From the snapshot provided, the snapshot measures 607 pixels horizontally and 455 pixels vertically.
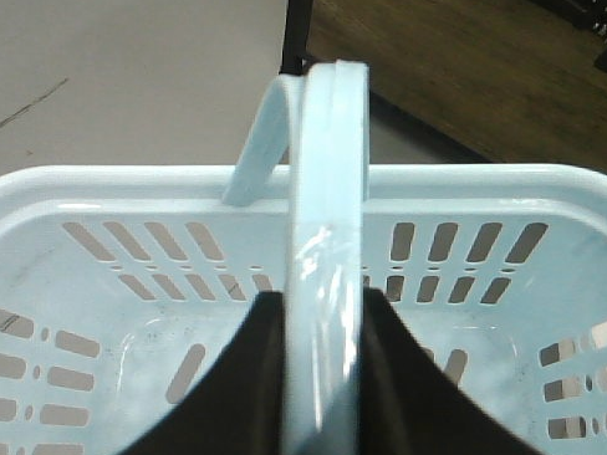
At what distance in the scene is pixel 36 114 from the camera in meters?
1.42

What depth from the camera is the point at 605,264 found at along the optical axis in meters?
0.23

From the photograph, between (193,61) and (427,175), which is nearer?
(427,175)

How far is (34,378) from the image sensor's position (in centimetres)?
28.4

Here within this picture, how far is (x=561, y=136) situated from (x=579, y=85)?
127 mm

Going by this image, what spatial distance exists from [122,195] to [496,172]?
0.14m

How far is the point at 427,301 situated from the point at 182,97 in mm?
1253

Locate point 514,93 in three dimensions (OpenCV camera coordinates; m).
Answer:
(0.410, -0.260, 1.172)

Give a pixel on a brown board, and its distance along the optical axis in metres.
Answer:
(483, 44), 1.132 metres

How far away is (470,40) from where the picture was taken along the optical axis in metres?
1.14

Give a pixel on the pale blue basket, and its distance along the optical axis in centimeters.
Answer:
(582, 189), 21.3 centimeters

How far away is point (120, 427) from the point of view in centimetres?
33.6

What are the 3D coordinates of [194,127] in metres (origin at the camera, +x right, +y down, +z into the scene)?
(-0.257, -0.236, 1.441)

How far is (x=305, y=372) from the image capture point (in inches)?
3.97

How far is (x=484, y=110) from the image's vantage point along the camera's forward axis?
1243 millimetres

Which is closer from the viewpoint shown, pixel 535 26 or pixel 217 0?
pixel 535 26

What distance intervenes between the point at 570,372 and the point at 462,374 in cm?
6.4

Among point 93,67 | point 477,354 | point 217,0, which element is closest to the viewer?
point 477,354

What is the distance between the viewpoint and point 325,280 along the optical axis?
4.15 inches
